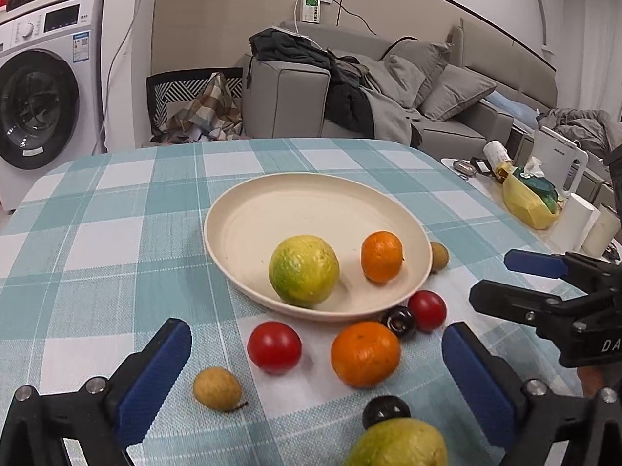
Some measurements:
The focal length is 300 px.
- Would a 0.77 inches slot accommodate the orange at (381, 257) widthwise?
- nope
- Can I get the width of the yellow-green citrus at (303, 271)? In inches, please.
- 1.8 inches
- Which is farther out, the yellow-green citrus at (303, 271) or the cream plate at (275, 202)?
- the cream plate
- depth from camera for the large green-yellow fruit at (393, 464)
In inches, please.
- 3.6 inches
